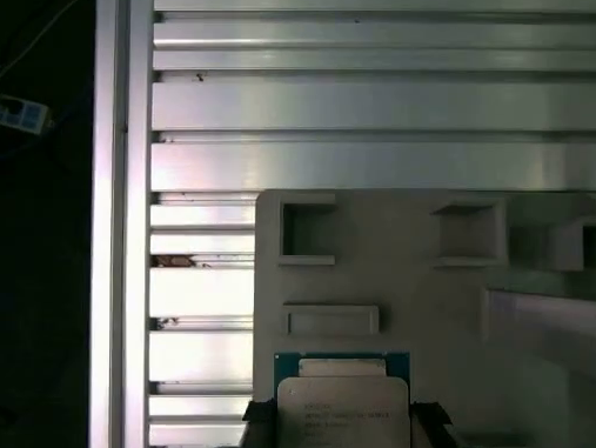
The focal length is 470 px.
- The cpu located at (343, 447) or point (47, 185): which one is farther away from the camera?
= point (47, 185)
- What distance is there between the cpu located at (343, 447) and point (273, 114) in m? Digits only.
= 0.216
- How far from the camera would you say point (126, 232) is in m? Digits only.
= 0.299
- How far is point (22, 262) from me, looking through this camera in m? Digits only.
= 1.123
